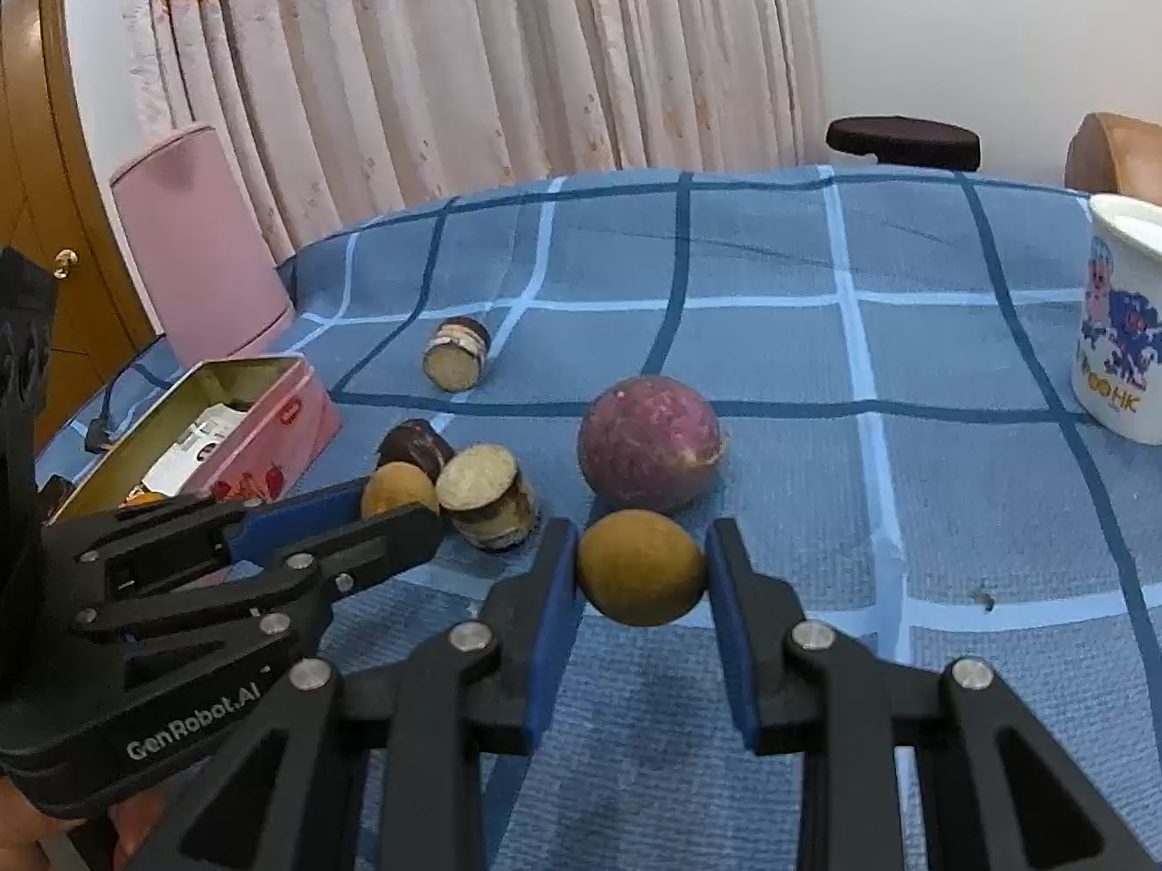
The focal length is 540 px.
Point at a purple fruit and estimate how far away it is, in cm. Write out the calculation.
Location: (650, 435)
Edge pixels: (579, 435), (723, 450)
Span in the image = sqrt((723 - 579)^2 + (450 - 435)^2) = 145 px
Real span: about 4.9 cm
Distance from the camera = focal length * real span / span in the image = 540 * 4.9 / 145 = 18.2 cm
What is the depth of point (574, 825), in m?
0.109
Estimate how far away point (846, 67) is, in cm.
195.2
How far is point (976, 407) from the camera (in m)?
0.210
